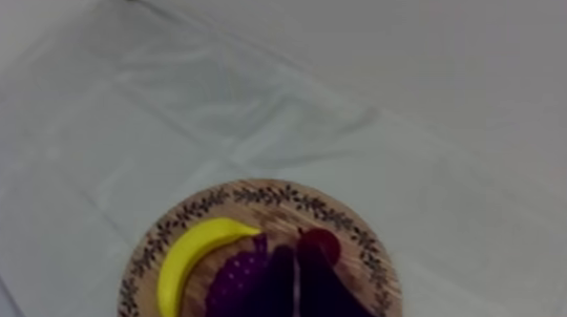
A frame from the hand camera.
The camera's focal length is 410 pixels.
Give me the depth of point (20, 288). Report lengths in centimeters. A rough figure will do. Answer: 42 cm
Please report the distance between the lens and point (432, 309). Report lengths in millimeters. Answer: 403 mm
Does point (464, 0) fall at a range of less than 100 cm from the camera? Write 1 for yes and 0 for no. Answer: 1
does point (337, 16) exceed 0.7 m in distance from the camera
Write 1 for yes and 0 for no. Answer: 0
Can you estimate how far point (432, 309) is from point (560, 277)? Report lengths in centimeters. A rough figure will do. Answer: 18 cm
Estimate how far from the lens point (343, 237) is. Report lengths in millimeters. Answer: 446 mm
